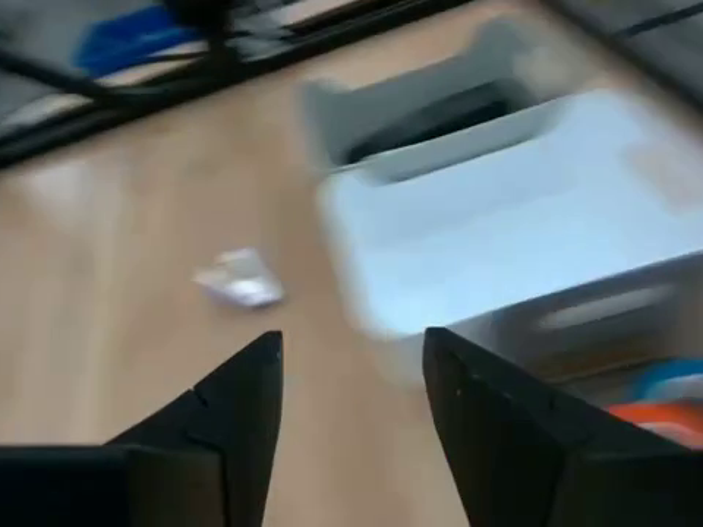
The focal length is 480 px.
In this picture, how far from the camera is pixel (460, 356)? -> 0.089 metres
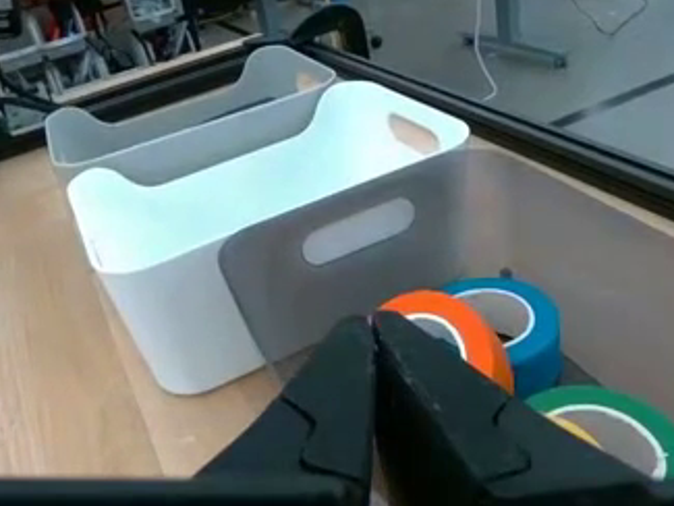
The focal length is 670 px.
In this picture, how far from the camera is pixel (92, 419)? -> 0.322 metres
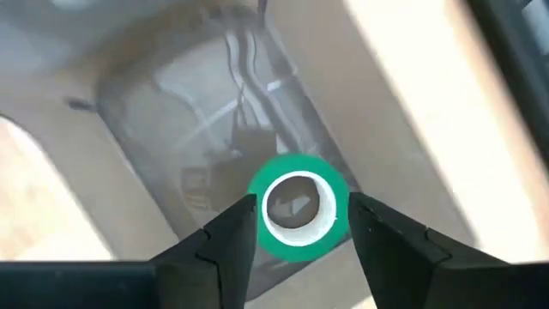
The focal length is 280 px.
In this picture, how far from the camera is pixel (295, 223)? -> 0.184 metres
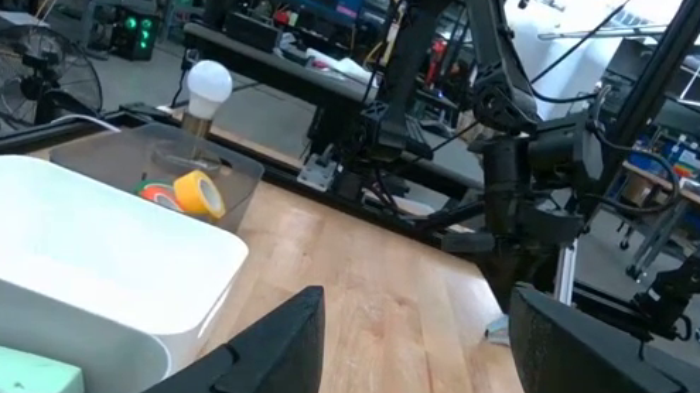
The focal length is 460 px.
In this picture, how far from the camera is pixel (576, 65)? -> 4.386 metres
